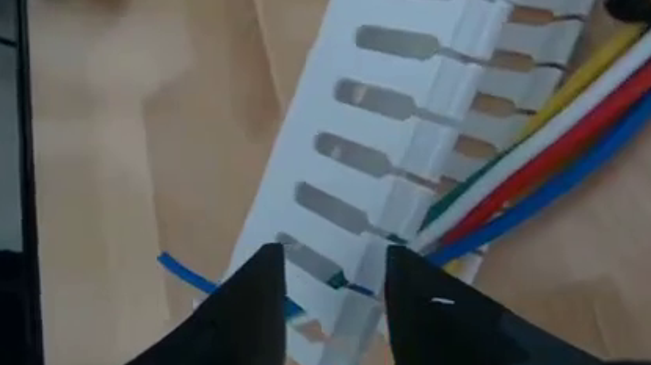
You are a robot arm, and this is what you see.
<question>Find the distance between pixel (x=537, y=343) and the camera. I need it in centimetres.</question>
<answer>6.5 centimetres</answer>
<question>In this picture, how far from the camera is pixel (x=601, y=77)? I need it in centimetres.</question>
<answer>13.0 centimetres</answer>
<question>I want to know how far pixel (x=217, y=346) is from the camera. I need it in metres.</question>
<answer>0.062 metres</answer>
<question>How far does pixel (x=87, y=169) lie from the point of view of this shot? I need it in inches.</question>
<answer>11.3 inches</answer>
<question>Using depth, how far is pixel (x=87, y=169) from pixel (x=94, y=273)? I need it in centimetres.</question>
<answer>6.1 centimetres</answer>
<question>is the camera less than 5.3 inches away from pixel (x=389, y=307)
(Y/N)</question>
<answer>Y</answer>
